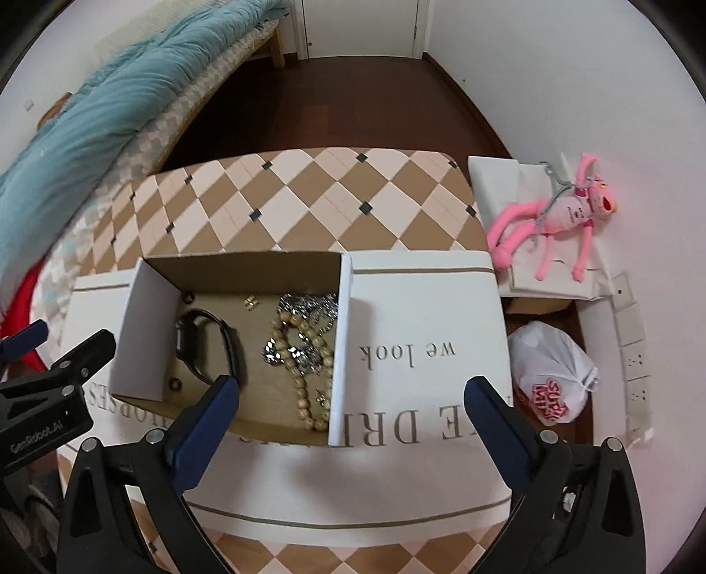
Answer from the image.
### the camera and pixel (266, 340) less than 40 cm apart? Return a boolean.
true

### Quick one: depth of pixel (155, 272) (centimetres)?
about 19.9 cm

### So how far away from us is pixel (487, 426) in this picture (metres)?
about 0.084 m

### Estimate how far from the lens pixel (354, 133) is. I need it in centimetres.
about 100.5 cm

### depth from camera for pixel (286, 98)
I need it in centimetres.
about 115.4 cm

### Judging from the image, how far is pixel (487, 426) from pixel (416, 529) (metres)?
about 0.165 m

